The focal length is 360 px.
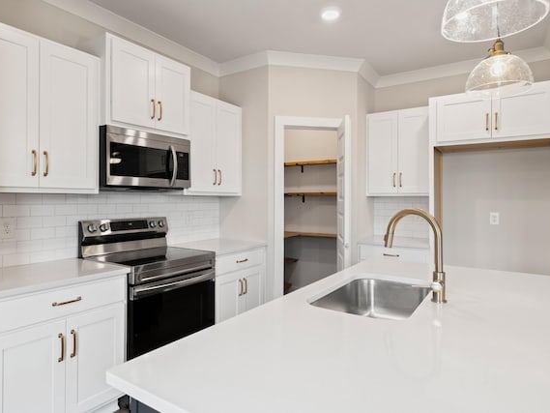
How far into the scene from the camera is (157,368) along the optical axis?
894 millimetres

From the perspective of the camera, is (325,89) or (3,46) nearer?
(3,46)

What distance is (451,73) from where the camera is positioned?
3722mm

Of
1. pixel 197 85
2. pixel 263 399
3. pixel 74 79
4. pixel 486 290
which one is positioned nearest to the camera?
pixel 263 399

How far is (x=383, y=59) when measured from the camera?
11.8 ft

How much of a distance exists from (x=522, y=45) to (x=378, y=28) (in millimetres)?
1371

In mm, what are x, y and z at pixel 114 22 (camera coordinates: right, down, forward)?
(-1206, -1379, 2707)

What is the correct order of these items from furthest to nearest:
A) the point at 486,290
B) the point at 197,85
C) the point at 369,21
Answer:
the point at 197,85 > the point at 369,21 > the point at 486,290

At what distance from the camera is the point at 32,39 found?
199 cm

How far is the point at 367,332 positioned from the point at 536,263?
3012 mm

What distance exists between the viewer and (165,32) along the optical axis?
2.99 meters

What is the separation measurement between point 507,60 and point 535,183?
2138 millimetres

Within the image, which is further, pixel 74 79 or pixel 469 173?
pixel 469 173

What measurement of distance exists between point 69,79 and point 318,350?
213 cm

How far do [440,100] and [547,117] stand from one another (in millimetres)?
808

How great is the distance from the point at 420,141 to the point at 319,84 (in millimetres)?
1142

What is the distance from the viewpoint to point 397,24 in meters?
2.90

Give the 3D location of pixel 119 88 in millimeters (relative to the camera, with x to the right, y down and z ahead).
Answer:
(-1030, -780, 2384)

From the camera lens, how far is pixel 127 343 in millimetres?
2163

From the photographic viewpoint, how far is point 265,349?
102cm

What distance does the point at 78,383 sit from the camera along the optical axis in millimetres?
1935

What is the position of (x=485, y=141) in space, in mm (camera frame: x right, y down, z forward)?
(1788, -550, 3152)

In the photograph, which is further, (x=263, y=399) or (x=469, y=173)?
(x=469, y=173)
